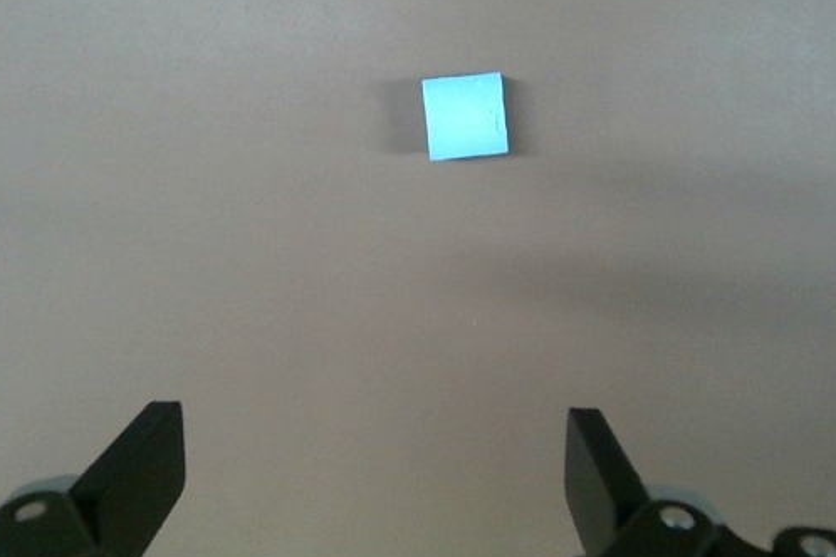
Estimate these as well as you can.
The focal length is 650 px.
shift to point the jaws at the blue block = Right by 4.6 cm; up by 10.2 cm
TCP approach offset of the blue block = 32.8 cm
